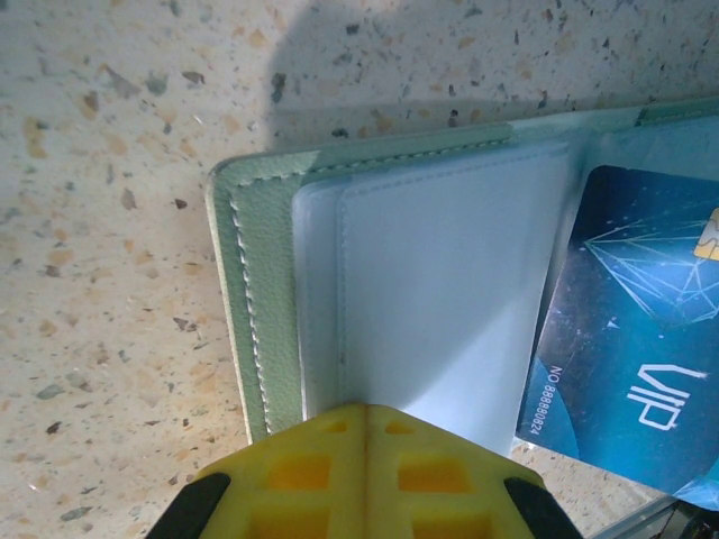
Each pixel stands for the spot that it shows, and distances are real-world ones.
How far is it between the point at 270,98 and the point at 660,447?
0.119 metres

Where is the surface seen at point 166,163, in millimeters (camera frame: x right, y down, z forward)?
(-28, -15, 63)

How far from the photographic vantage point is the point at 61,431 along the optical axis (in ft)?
0.233

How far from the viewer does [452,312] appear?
0.303ft

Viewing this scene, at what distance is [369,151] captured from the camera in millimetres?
71

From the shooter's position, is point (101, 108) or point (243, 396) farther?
point (243, 396)

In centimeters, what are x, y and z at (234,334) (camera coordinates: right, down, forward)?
(-2.1, 1.1, 7.4)

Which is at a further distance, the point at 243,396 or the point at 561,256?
the point at 561,256

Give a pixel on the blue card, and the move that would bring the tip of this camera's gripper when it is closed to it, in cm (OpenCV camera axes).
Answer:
(635, 326), offset (6.2, -2.1, 0.6)

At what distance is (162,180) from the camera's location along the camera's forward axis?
0.064 metres

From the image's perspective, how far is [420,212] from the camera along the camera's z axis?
0.078 metres

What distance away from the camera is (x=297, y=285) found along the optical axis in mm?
74

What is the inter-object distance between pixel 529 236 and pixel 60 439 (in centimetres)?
9.7

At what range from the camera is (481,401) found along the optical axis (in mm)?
111

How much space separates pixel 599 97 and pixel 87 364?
11.8 centimetres

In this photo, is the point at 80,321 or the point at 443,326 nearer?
the point at 80,321

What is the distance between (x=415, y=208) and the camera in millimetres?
77
